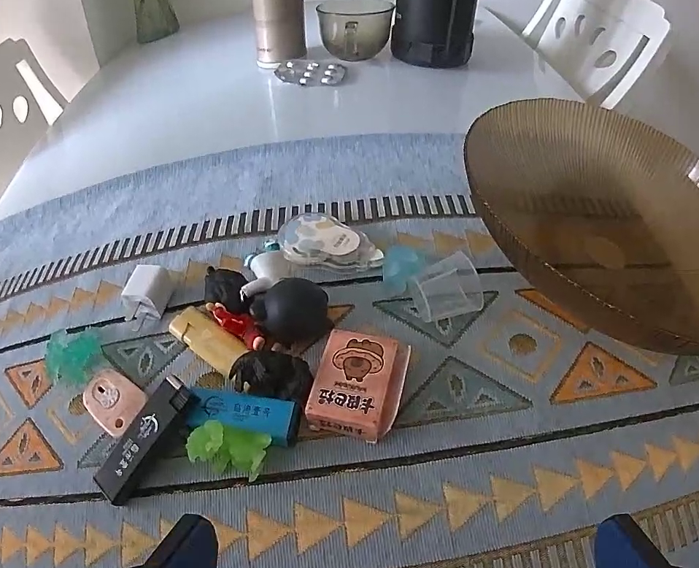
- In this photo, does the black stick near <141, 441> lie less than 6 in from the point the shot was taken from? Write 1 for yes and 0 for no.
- 0
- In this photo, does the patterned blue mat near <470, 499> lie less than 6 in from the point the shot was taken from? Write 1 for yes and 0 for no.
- 0
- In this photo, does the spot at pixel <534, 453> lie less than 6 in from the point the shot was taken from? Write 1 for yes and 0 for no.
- 0
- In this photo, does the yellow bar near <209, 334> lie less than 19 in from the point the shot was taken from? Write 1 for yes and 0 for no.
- 1
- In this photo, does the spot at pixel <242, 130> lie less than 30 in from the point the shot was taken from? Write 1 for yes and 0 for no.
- 1
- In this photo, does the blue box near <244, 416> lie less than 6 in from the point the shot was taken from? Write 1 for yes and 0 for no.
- 0
